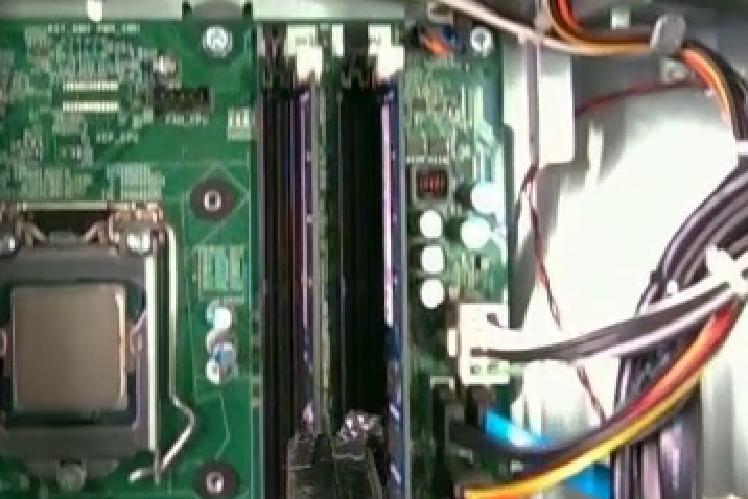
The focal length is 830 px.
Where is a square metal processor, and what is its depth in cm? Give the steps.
Location: (69, 333)
Endpoints: (68, 284), (70, 413)
Apparent size = sqrt((70 - 68)^2 + (413 - 284)^2) = 129 px
Actual size ≈ 3.3 cm
Depth = focal length * actual size / apparent size = 830 * 3.3 / 129 = 21.2 cm
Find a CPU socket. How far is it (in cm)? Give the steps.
Location: (76, 278)
Endpoints: (74, 205), (74, 460)
Apparent size = 460 - 205 = 255 px
Actual size ≈ 6.6 cm
Depth = focal length * actual size / apparent size = 830 * 6.6 / 255 = 21.5 cm
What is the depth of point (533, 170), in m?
0.237
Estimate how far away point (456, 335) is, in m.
0.206
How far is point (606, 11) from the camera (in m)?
0.203
